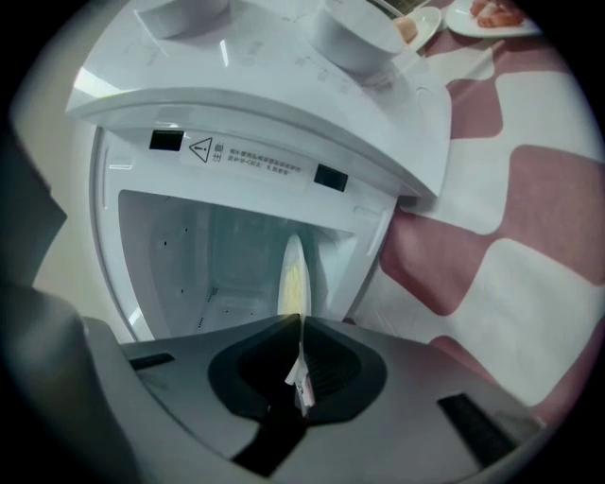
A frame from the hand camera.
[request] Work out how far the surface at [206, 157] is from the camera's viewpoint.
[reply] Around 6.1cm.
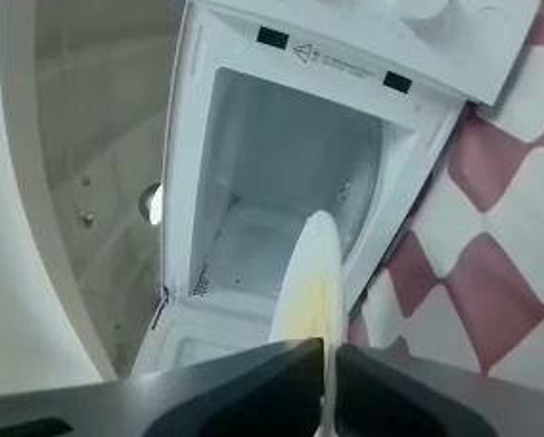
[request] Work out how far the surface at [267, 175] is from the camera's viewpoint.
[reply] Around 54.5cm.
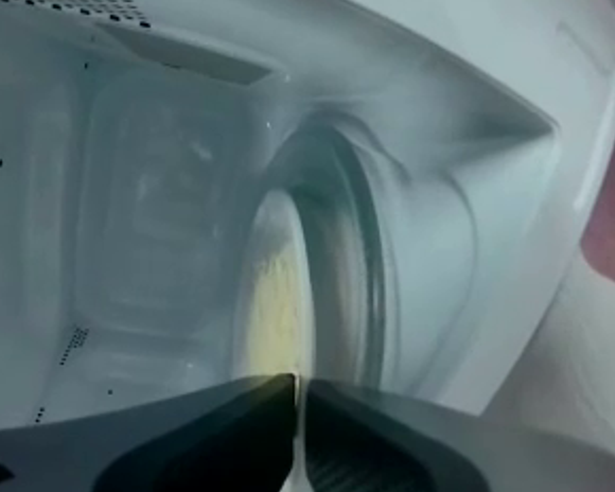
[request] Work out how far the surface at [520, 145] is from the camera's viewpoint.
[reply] Around 6.4cm.
